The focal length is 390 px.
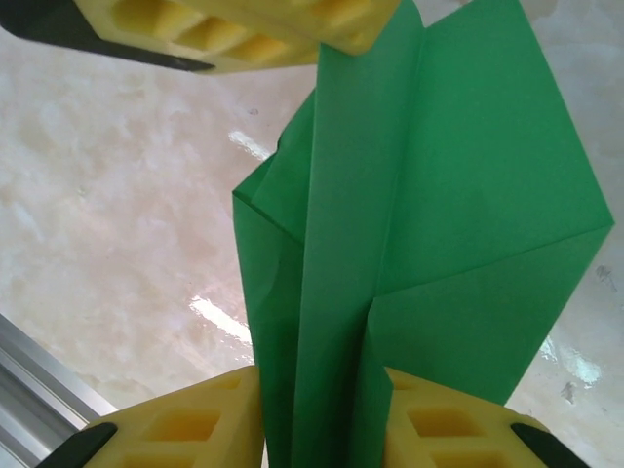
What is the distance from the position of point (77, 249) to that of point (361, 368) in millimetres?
187

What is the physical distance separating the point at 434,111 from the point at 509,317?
56 mm

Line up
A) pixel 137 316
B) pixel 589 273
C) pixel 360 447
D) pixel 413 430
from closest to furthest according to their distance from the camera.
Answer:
pixel 413 430 → pixel 360 447 → pixel 589 273 → pixel 137 316

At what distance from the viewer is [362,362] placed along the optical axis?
8.9 cm

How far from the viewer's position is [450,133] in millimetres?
97

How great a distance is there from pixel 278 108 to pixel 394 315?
0.432ft

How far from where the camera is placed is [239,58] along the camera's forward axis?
73 millimetres

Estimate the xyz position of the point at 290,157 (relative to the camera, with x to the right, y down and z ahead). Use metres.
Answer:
(-0.006, -0.020, 0.096)

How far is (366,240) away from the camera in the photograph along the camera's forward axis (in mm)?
91

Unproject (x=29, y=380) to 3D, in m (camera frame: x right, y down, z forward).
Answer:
(-0.165, 0.084, 0.222)

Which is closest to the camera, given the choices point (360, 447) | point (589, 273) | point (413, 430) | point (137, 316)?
point (413, 430)

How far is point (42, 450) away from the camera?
0.218 m

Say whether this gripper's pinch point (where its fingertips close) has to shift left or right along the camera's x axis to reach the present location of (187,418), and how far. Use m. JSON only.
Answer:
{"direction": "left", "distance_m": 0.024}

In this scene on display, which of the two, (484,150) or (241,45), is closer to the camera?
(241,45)

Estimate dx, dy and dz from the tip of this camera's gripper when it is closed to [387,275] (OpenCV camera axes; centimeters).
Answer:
(1.9, -2.6, 0.4)

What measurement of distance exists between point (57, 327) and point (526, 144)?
0.240 metres

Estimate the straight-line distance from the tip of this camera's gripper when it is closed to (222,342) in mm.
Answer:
114

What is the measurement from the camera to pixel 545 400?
0.559 ft

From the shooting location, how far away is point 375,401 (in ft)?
0.246

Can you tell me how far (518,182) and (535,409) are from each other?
0.129 m

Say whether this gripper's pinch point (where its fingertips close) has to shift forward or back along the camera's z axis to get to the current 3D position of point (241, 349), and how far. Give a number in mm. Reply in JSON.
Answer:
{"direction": "forward", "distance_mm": 101}

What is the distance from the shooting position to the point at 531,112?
9.3 centimetres

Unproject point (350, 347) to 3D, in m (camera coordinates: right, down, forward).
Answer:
(0.009, 0.026, 0.090)

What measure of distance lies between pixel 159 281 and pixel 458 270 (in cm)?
15.8

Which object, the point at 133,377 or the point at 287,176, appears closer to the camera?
the point at 287,176

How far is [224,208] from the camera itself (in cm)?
19.4

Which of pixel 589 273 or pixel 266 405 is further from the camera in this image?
pixel 589 273
